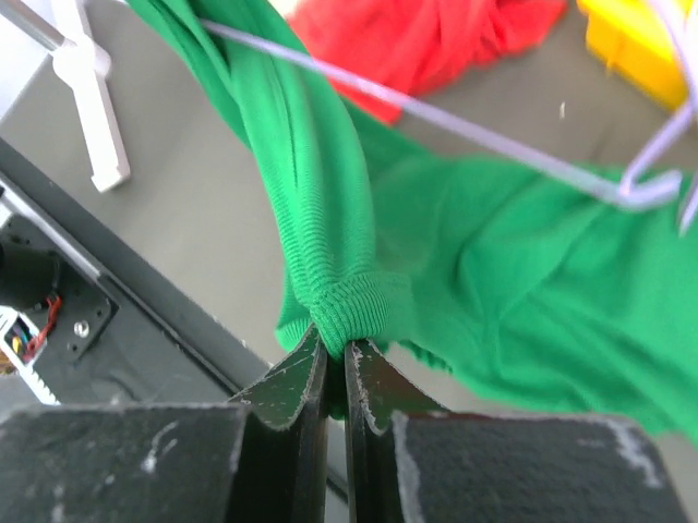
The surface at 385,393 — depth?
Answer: approx. 8.1cm
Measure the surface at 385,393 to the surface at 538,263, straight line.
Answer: approx. 23.1cm
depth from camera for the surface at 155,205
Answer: approx. 43.1cm
